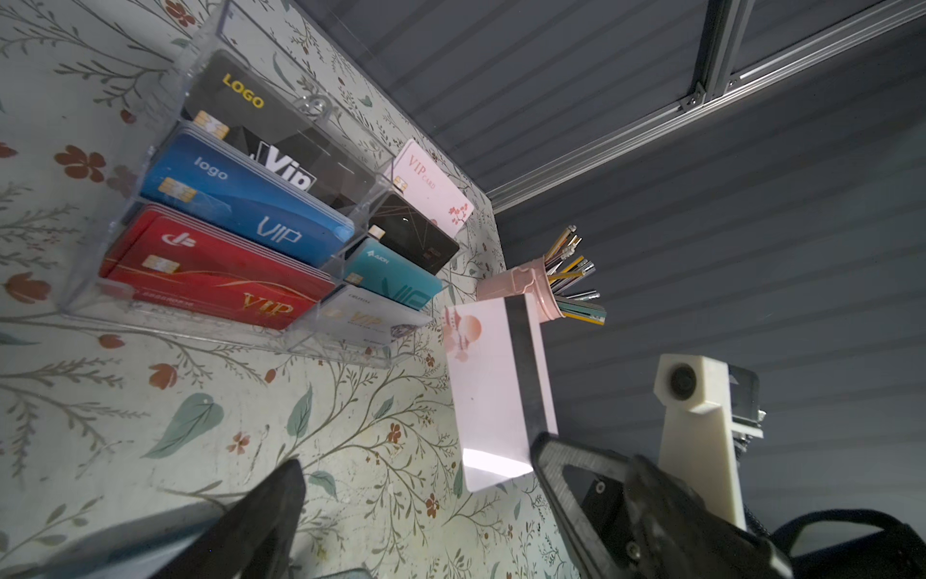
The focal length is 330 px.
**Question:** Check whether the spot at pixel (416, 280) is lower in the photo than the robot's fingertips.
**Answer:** no

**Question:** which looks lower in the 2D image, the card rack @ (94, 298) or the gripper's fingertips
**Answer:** the gripper's fingertips

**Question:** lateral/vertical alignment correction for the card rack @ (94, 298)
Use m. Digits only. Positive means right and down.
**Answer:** -0.16, -0.02

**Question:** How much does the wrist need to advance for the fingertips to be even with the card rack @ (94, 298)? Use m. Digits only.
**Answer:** 0.07

